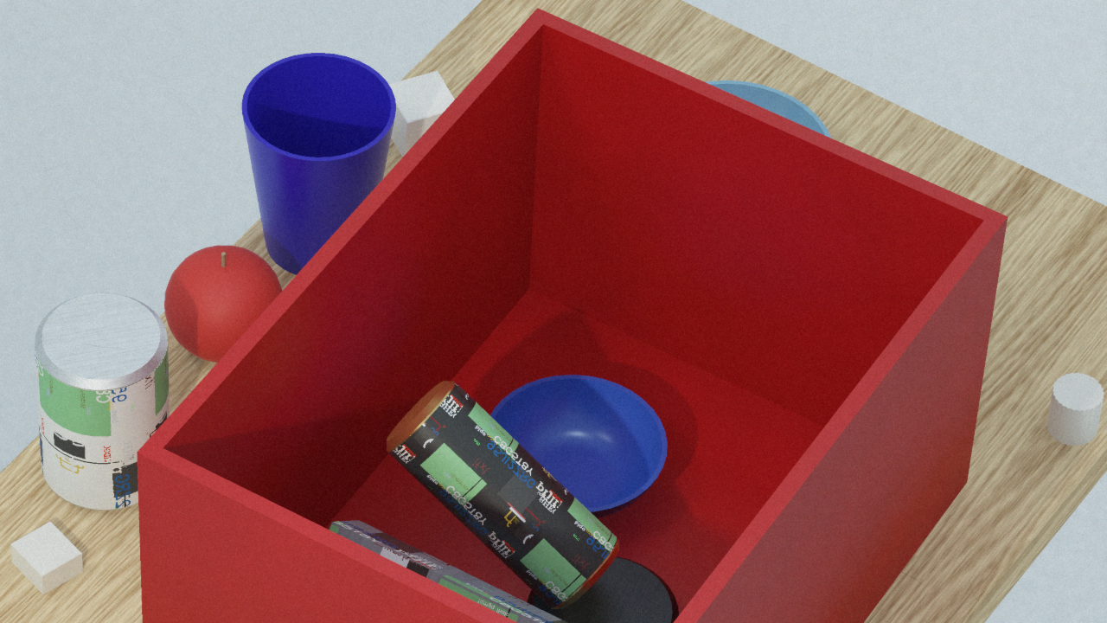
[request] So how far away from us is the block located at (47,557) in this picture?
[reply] About 9.1 feet.
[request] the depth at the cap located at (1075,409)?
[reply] Roughly 9.4 feet.
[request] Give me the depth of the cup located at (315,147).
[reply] Looks like 9.7 feet.
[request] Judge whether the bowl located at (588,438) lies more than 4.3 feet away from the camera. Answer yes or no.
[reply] yes
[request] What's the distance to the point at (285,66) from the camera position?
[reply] I'd estimate 9.5 feet.
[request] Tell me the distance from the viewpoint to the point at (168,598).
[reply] Depth: 8.6 feet.
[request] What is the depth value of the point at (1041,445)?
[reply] Estimated at 9.4 feet.
